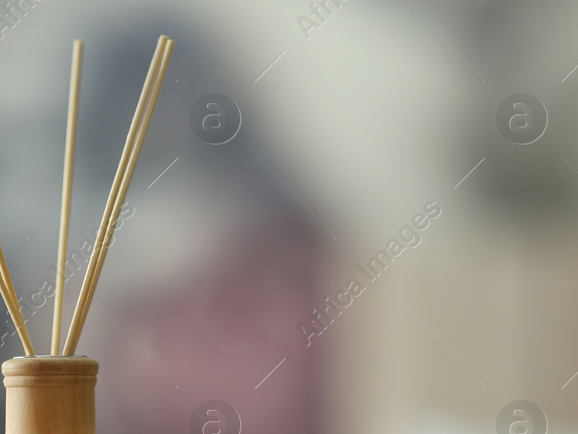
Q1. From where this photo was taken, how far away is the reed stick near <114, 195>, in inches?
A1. 24.4 inches

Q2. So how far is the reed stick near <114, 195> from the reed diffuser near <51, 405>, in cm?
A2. 8.0 centimeters

